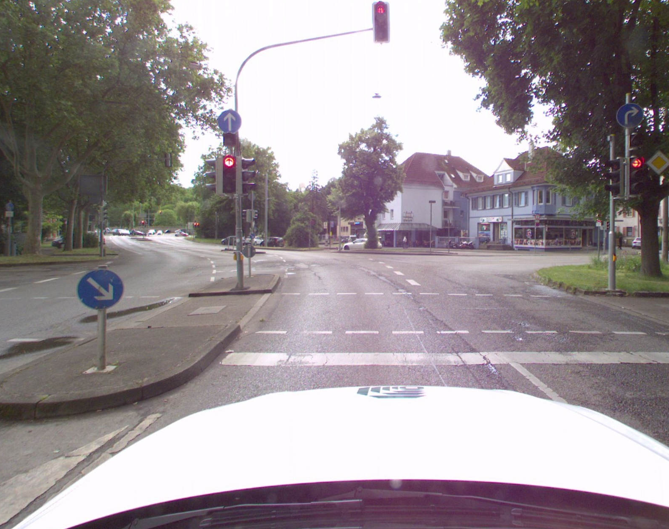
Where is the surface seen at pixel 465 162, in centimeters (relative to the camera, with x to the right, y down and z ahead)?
(2141, -1632, 6317)

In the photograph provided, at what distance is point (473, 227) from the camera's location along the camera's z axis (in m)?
51.9

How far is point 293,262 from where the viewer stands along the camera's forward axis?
73.7ft

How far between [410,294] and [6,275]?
17370mm

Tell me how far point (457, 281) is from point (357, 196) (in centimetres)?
2526

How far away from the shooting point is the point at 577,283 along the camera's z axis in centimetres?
1072

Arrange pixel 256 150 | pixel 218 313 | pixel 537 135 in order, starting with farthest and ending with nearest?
pixel 256 150 → pixel 537 135 → pixel 218 313

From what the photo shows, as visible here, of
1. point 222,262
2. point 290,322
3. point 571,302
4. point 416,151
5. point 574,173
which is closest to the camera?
point 290,322

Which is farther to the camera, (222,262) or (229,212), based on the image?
(229,212)

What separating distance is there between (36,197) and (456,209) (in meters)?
48.4

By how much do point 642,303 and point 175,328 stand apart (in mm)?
9269

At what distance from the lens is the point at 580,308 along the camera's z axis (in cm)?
815

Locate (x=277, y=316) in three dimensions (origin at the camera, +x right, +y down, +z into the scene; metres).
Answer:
(-0.97, 0.91, 7.71)

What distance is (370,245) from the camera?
38749 millimetres

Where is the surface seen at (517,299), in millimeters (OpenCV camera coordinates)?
(4295, 797, 9185)

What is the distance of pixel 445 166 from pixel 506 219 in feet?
58.5

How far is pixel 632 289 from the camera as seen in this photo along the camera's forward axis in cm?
970

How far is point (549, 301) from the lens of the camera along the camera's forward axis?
8996mm

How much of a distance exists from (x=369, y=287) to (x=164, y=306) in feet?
16.6

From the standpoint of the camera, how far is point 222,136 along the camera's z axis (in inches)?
390

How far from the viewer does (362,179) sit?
108ft

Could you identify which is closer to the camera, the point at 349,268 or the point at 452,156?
the point at 349,268

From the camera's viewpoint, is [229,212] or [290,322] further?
[229,212]
